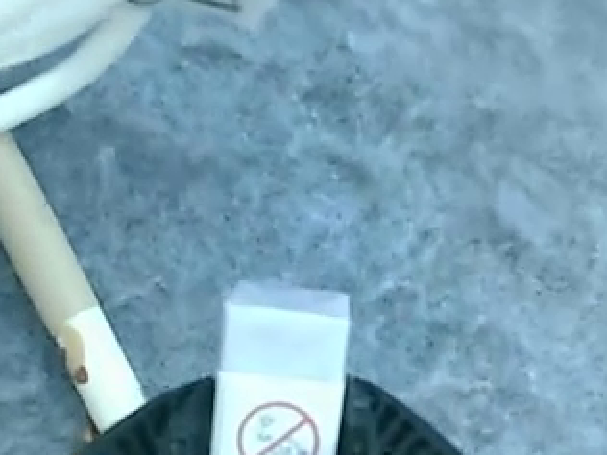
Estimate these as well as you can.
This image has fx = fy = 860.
From this vantage point, how far off is the wooden pencil @ [35, 252]? Roughly is fine. Say it as you would aloud.
One hundred sixty-four millimetres
How far away does the spot at [306, 54] sit from the point where this was shot? Roughly is fine. Say it as you would aloud.
One hundred seventy-two millimetres
What's the z-distance of the spot at [95, 317] from the camera? Roughly is fine. Say it as you would aloud.
One hundred sixty-five millimetres
i need the depth for the spot at [394, 20]
Roughly is fine. Say it as you would aloud.
One hundred seventy-two millimetres
